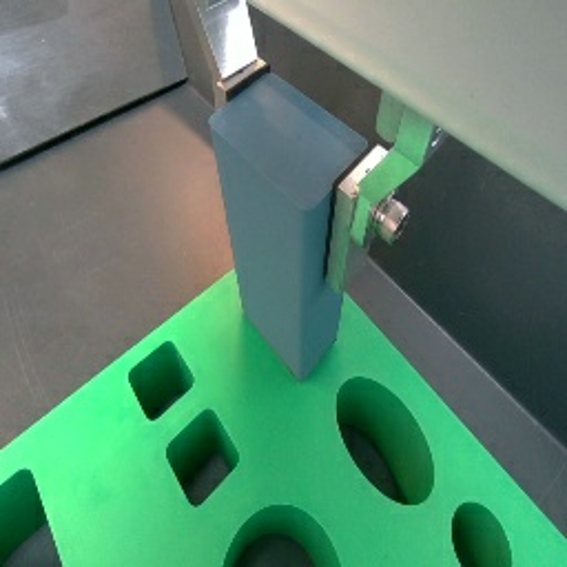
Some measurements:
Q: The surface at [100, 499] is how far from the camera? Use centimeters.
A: Approx. 15.3 cm.
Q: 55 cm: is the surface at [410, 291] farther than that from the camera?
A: No.
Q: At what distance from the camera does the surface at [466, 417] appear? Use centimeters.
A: Approx. 23.6 cm.
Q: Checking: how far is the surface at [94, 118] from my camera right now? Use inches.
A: Approx. 14.2 in.
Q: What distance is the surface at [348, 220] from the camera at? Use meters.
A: Approx. 0.112 m.
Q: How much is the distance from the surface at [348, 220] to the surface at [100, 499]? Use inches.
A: Approx. 5.5 in.
